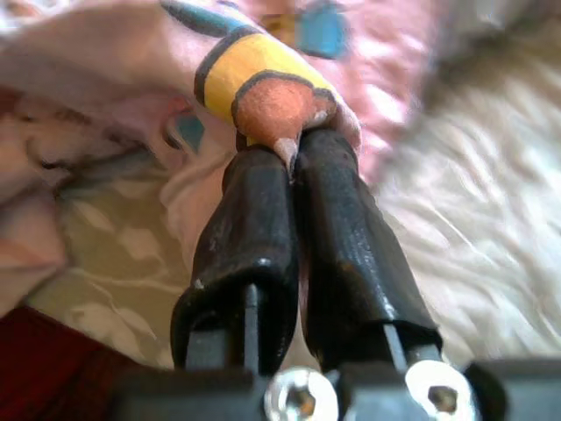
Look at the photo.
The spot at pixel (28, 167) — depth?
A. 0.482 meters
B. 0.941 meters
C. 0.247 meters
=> C.
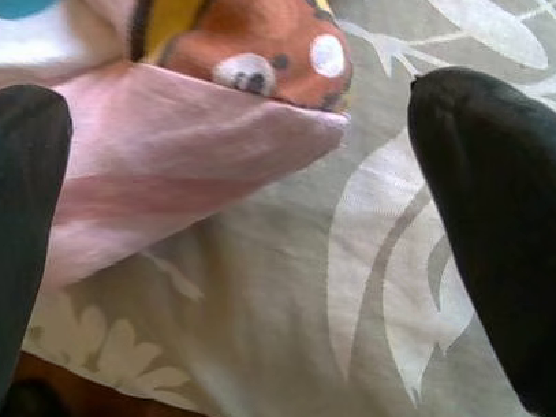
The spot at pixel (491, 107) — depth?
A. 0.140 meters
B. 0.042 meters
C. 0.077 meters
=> C.
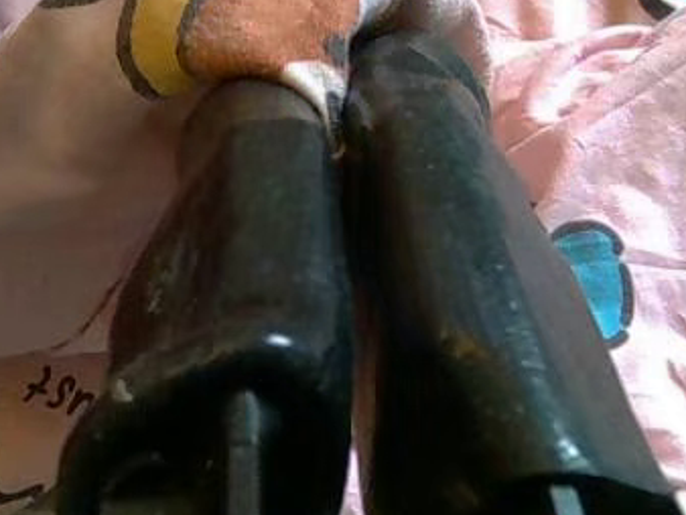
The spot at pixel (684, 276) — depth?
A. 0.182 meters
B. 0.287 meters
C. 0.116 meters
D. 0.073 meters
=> B.
